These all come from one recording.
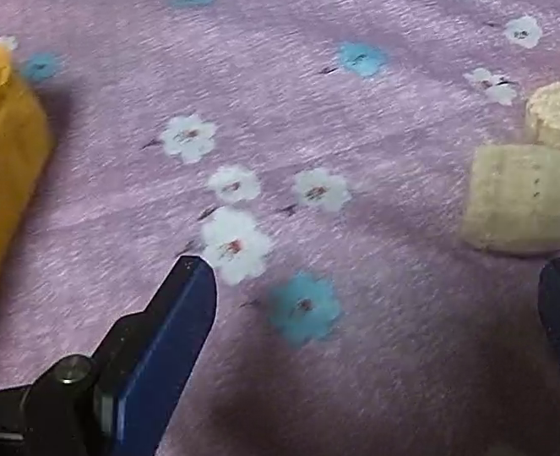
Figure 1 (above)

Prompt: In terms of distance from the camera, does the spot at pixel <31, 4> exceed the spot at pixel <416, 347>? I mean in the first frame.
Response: Yes.

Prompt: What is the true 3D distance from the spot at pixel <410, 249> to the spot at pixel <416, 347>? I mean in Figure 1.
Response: 0.029 m.

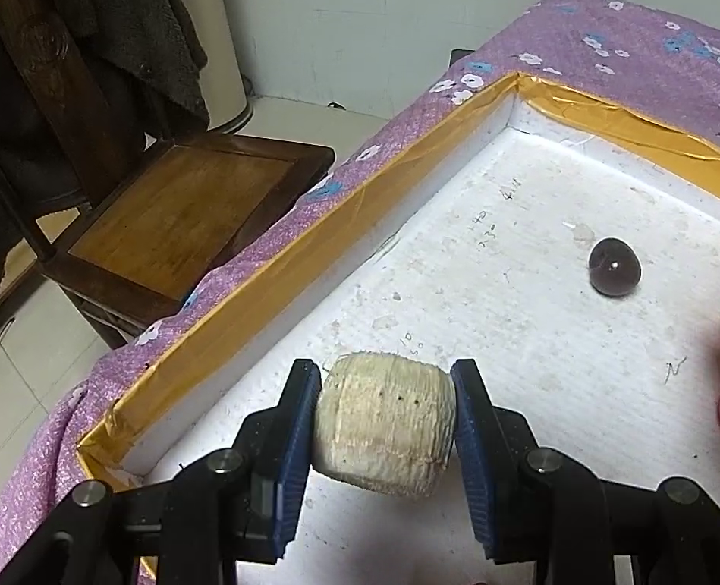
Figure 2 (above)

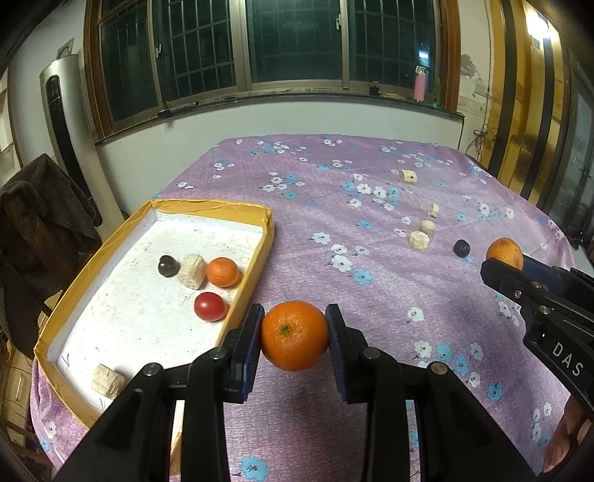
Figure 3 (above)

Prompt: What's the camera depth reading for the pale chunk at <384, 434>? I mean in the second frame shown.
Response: 0.095 m.

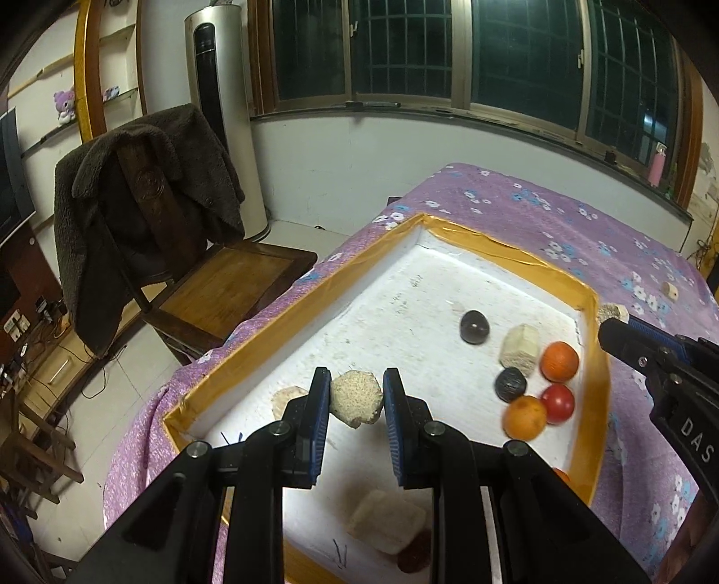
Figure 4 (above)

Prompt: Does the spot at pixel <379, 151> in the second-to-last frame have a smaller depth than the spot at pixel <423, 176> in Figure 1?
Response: No.

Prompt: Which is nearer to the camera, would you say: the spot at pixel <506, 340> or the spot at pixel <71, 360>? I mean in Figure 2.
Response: The spot at pixel <506, 340>.

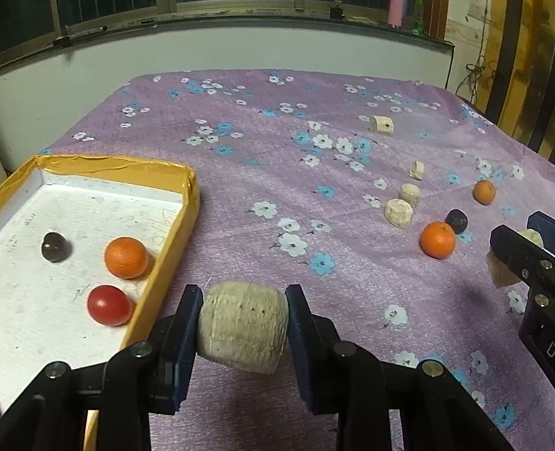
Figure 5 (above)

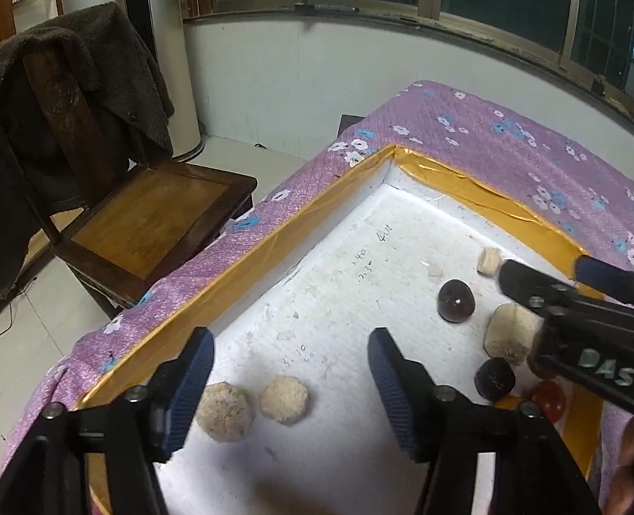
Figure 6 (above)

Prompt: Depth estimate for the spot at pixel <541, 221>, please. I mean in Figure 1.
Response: 0.119 m.

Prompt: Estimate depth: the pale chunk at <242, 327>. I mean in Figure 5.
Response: 0.093 m.

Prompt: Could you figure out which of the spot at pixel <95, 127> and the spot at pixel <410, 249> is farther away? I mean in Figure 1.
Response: The spot at pixel <95, 127>.

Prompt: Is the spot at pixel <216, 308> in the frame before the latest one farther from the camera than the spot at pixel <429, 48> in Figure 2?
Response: No.

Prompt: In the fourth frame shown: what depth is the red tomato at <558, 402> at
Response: 0.138 m.

